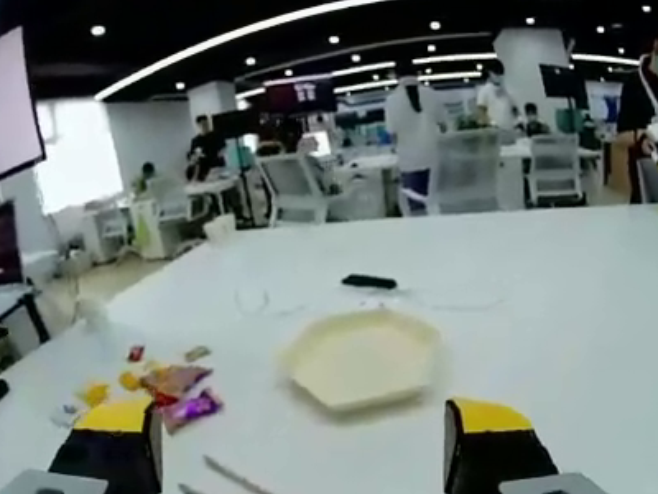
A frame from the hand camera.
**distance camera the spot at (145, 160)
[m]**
The distance between the lens and the spot at (145, 160) is 5.397 m.

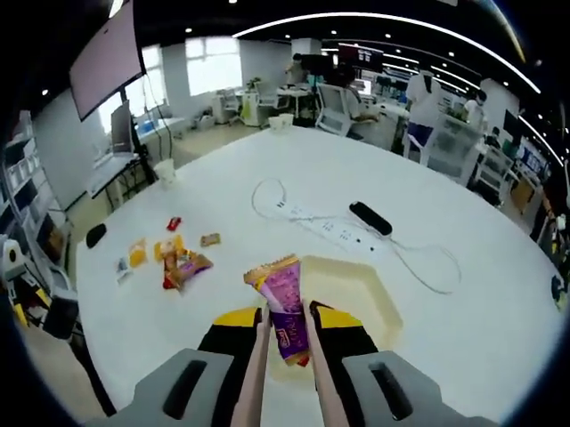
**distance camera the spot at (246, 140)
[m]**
The distance between the lens and the spot at (246, 140) is 0.819 m.

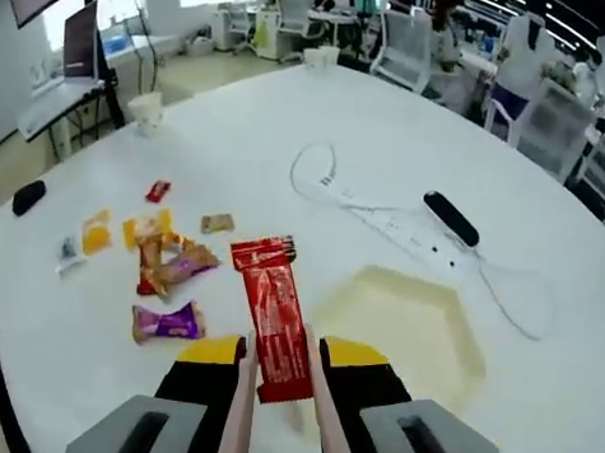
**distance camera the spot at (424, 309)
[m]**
The distance between the lens and the spot at (424, 309) is 0.286 m.

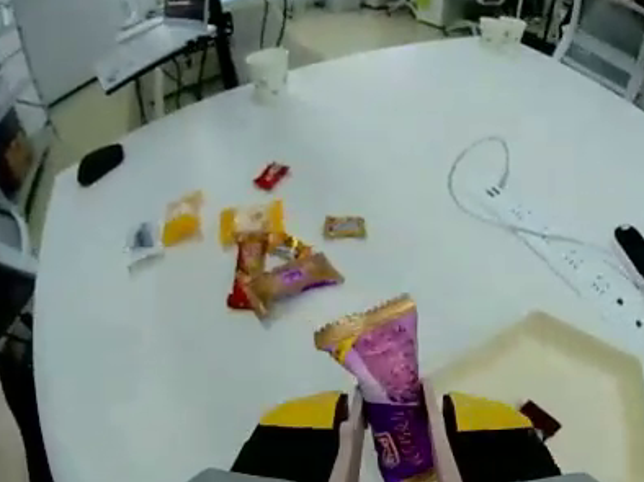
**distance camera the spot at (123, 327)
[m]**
The distance between the lens and the spot at (123, 327) is 0.314 m.

